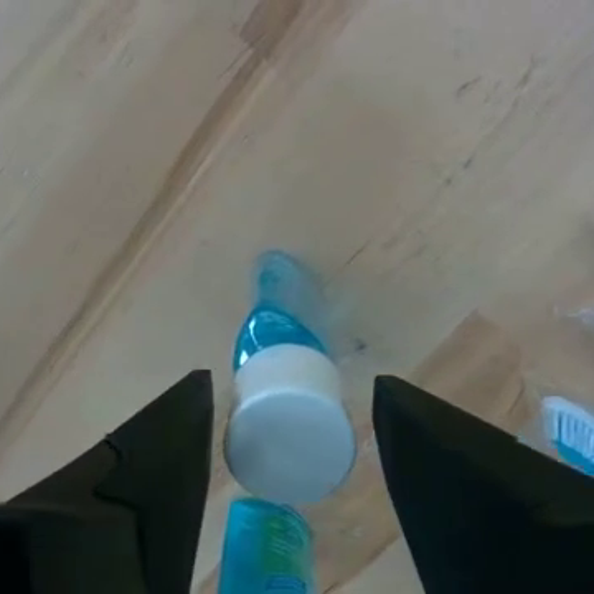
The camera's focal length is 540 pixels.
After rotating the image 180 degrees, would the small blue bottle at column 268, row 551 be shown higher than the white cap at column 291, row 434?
Yes
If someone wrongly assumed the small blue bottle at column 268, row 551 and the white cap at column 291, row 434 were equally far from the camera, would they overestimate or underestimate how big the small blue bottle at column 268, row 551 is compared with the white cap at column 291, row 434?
Underestimate
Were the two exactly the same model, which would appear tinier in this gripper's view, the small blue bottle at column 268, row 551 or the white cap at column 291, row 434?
The small blue bottle
